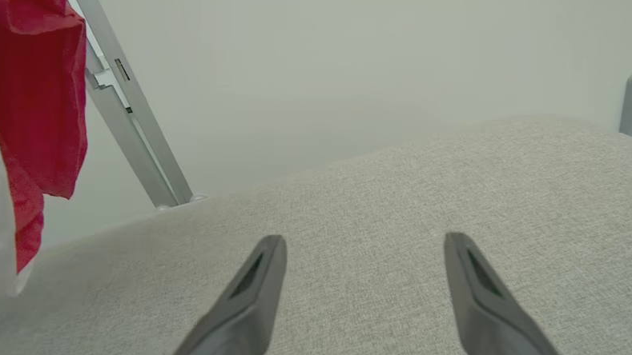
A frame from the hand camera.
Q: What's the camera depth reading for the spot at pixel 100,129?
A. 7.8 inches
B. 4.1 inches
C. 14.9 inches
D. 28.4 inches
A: D.
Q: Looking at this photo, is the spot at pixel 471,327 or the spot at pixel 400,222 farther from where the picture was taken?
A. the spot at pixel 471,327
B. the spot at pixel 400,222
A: B.
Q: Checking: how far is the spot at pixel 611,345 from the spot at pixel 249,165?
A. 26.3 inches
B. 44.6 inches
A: A.
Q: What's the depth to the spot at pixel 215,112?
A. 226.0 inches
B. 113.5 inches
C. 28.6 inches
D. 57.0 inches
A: C.
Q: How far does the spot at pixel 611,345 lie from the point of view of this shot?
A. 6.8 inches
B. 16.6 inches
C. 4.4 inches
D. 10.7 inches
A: A.
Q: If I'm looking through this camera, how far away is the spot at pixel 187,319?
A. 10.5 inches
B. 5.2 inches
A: A.
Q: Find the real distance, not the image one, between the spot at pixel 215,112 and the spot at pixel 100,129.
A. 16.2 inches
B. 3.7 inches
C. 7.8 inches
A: C.
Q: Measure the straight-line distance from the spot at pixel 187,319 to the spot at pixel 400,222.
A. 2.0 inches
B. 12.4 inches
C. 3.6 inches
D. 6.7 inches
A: D.
